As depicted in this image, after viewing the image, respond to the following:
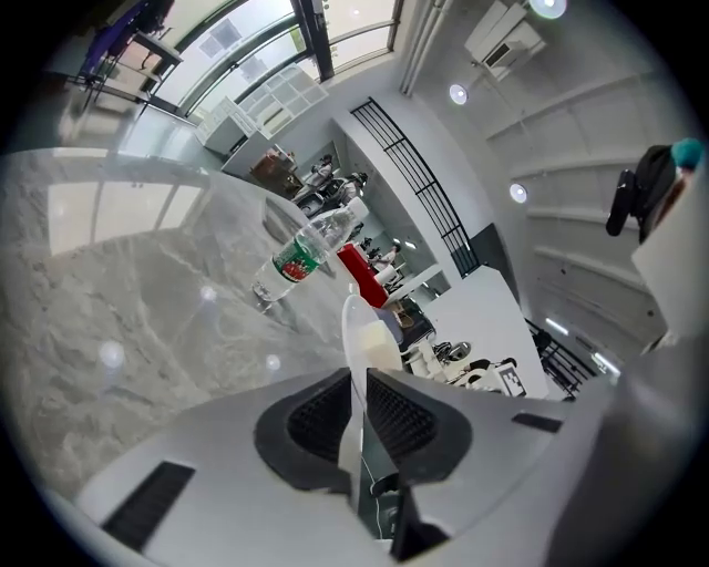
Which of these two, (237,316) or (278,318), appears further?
(278,318)

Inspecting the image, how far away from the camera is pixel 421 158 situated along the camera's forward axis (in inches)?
155.67

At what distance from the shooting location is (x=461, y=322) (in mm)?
3767

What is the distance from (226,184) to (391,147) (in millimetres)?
5320

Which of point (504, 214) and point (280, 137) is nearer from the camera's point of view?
point (280, 137)

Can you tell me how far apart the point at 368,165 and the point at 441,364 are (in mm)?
5625

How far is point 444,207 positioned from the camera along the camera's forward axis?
175.42 inches

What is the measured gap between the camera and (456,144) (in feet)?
12.132

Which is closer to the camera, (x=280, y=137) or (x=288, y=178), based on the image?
(x=280, y=137)

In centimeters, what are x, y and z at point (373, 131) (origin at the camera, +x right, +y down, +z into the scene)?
(49.1, -446.4, 379.5)

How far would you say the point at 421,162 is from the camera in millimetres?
4016

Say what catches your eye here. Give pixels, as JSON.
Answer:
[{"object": "food", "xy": [383, 350]}, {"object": "plate", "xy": [350, 327]}]

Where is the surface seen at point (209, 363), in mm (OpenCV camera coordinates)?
(-163, 87, 140)

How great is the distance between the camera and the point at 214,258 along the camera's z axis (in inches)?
8.80

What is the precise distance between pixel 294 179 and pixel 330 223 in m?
5.630

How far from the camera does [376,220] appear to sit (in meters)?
6.274

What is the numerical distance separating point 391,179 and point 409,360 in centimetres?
472.8

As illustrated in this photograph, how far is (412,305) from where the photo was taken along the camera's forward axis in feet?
14.657
